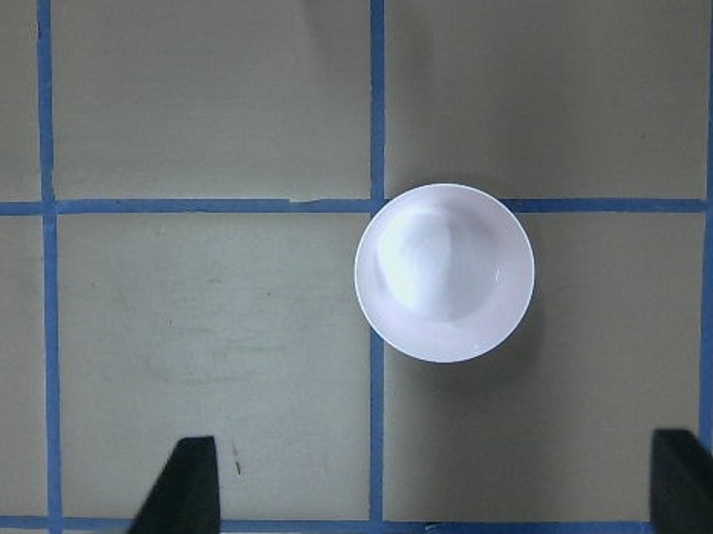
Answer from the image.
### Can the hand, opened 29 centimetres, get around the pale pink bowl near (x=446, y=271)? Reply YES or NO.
YES.

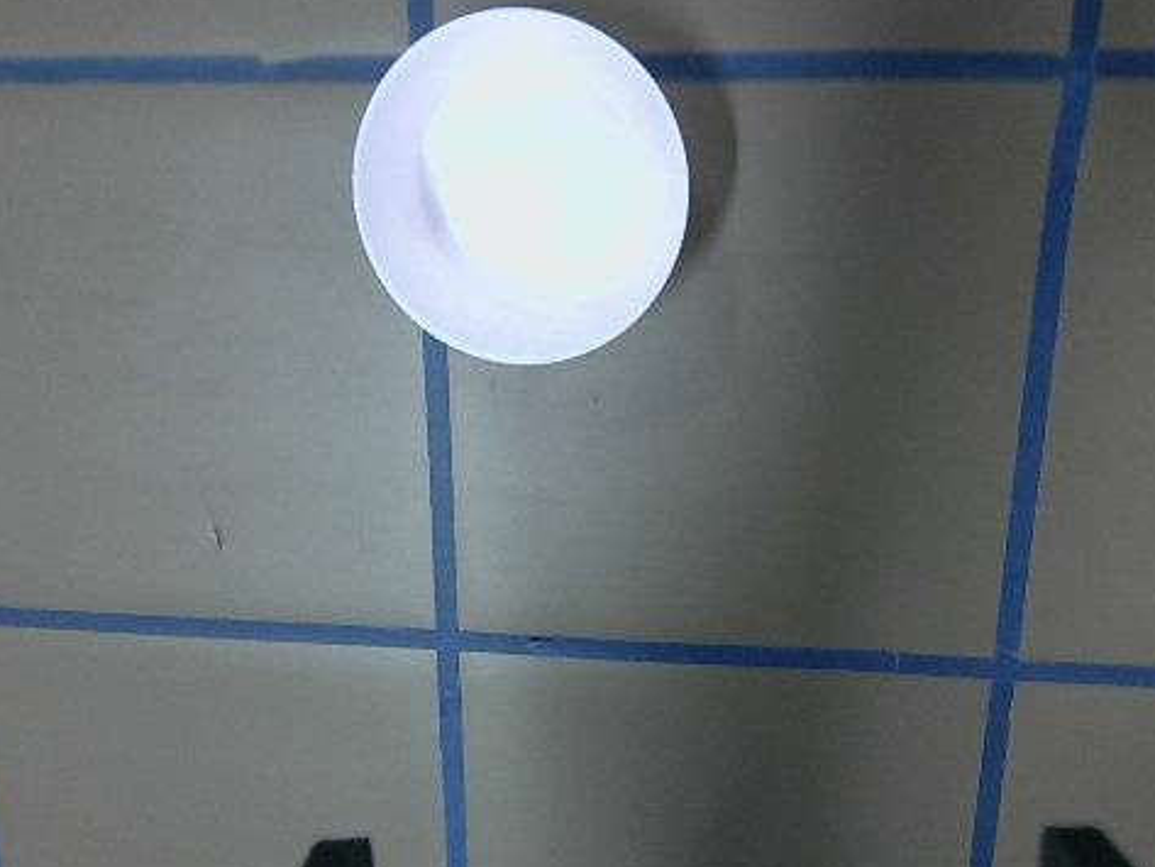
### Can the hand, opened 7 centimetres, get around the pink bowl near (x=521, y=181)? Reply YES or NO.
NO.

